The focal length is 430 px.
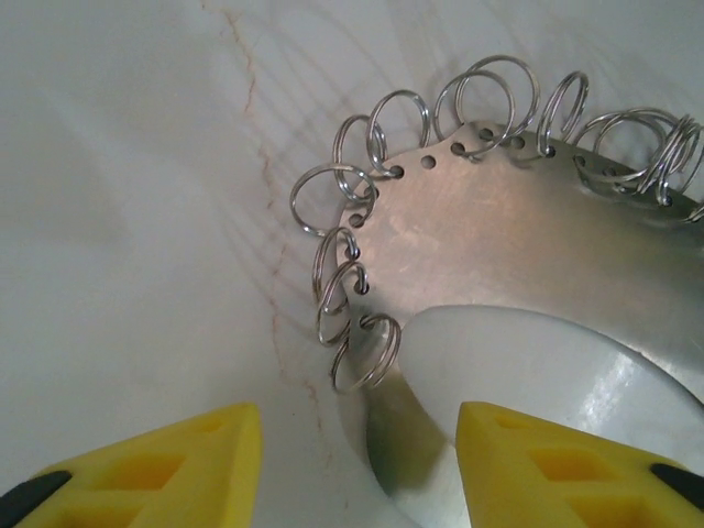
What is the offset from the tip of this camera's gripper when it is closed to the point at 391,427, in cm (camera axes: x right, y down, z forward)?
(0.9, 0.9, 2.1)

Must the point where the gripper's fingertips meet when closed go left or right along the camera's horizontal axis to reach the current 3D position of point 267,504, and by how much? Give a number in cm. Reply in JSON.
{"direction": "left", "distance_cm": 2.4}

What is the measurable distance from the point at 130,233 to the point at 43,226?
0.90 inches

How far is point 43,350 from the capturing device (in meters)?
0.112

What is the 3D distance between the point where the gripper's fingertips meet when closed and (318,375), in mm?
25

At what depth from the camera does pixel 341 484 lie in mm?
113

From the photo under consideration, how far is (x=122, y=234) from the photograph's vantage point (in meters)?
0.116

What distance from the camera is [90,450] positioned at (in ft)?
0.361

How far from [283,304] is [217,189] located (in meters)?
0.037

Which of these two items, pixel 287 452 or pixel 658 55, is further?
pixel 658 55

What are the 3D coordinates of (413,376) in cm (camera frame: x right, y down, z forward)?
(1.6, 3.1, 11.8)

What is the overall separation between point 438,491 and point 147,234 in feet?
0.342

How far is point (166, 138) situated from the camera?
4.73 inches

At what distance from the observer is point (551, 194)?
0.415 feet

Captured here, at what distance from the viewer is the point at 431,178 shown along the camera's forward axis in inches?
4.90

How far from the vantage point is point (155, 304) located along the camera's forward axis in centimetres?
11.5

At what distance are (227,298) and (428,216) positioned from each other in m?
0.060

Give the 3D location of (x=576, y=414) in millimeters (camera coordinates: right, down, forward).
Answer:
(63, 42, 120)

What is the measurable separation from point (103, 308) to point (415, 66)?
111 millimetres

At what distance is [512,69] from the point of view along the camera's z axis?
131mm

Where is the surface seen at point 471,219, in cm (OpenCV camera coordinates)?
(3.4, -1.3, 12.4)

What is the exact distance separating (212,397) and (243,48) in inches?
3.87

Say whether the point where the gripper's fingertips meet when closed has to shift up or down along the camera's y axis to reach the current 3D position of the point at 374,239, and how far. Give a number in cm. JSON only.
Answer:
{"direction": "up", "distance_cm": 4.2}

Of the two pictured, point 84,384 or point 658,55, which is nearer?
point 84,384
